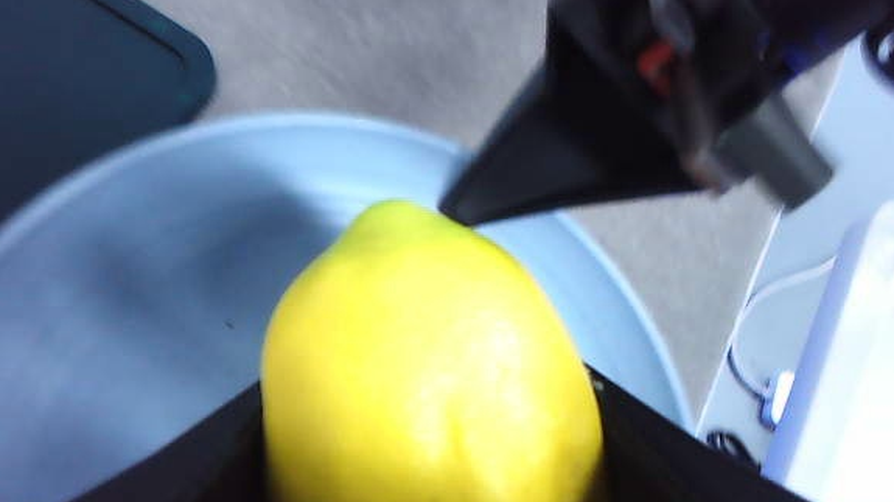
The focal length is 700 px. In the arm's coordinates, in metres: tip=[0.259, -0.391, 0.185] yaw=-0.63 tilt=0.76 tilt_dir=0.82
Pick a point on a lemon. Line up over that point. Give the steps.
Lemon: pixel (431, 415)
Going straight down, the gripper lands at: (432, 387)
Error right in the image ≈ -0.005 m
Error up in the image ≈ -0.011 m
Image right, in the arm's axes = (cos(yaw), sin(yaw)) = (cos(-0.63), sin(-0.63)) = (0.808, -0.589)
Image up, in the arm's axes = (-sin(yaw), cos(yaw)) = (0.589, 0.808)
Move = error right × image right + error up × image up = -0.005 × (0.808, -0.589) + (-0.011) × (0.589, 0.808) = (-0.011, -0.006) m
Target = tip + move = (0.259, -0.391) + (-0.011, -0.006) = (0.248, -0.397) m
Length of the move = √((-0.011)² + (-0.006)²) = 0.013 m
Lined up already (within 0.02 m)? 0.013 < 0.02, so yes
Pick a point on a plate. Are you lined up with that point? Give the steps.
Plate: pixel (112, 322)
Going straight down, the gripper lands at: (432, 387)
Error right in the image ≈ -0.094 m
Error up in the image ≈ 0.040 m
Image right, in the arm's axes = (cos(yaw), sin(yaw)) = (cos(-0.63), sin(-0.63)) = (0.808, -0.589)
Image up, in the arm's axes = (-sin(yaw), cos(yaw)) = (0.589, 0.808)
Move = error right × image right + error up × image up = -0.094 × (0.808, -0.589) + 0.040 × (0.589, 0.808) = (-0.052, 0.088) m
Target = tip + move = (0.259, -0.391) + (-0.052, 0.088) = (0.207, -0.303) m
Length of the move = √((-0.052)² + 0.088²) = 0.102 m
Lined up (within 0.02 m)? 0.102 ≥ 0.02, so no
